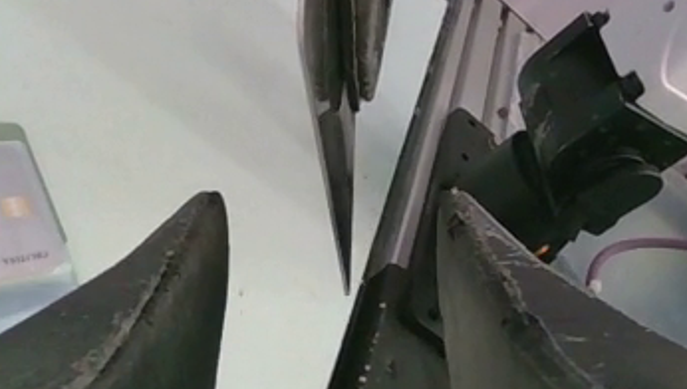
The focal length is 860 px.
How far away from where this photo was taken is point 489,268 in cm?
10.7

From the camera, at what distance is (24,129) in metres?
0.358

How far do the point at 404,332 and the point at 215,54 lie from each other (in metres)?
0.180

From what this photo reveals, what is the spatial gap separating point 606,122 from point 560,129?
2.6 cm

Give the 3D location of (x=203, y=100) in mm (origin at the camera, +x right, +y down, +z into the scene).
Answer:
(-72, -49, 439)

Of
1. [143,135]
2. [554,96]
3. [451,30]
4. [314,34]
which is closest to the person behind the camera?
[314,34]

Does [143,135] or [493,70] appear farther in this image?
[493,70]

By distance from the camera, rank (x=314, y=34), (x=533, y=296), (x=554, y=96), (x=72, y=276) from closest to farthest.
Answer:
(x=533, y=296)
(x=314, y=34)
(x=72, y=276)
(x=554, y=96)

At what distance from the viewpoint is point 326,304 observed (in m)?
0.418

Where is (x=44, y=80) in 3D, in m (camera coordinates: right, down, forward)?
(-0.134, -0.052, 0.378)

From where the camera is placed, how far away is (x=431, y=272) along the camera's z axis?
46.9 centimetres

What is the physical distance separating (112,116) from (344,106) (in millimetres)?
258

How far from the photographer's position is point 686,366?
0.250ft

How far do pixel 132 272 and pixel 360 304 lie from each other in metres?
0.340

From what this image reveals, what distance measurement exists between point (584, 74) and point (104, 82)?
9.31 inches

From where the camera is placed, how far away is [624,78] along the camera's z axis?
40.6 cm

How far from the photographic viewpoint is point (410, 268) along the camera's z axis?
0.466 m

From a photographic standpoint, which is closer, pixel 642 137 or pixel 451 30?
pixel 642 137

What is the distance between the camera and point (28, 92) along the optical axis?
369 mm

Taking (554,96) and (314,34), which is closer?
(314,34)

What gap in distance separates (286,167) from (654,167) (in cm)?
18.7

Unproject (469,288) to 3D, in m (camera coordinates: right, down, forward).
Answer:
(0.016, 0.012, 0.109)

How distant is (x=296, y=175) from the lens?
45.5 cm
